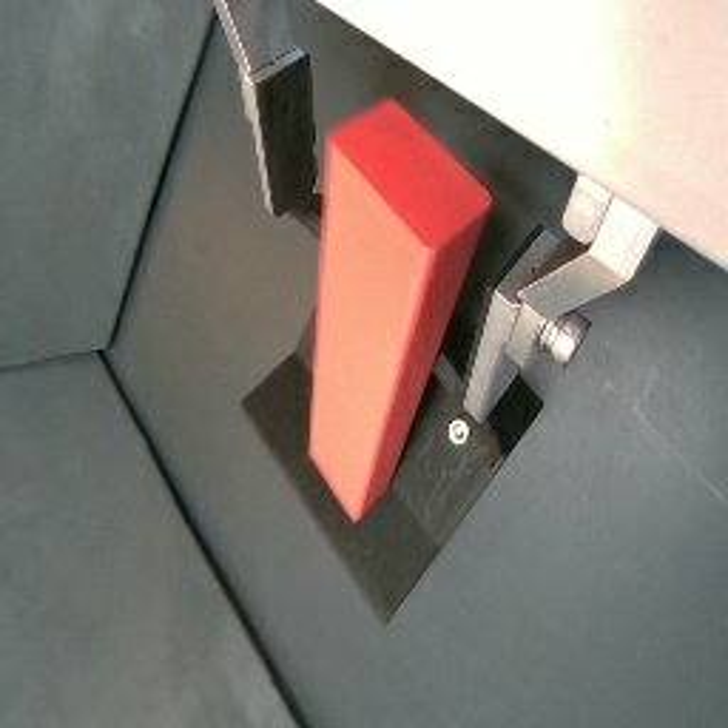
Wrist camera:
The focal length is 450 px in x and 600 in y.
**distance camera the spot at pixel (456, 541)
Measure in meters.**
0.232 meters

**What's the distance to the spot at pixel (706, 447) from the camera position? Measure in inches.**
6.8 inches

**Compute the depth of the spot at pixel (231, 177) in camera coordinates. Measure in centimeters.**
29.4 centimeters

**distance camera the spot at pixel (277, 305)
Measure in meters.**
0.283 meters

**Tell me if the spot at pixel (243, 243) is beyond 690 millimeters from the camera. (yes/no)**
No

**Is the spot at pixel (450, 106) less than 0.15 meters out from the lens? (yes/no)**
No

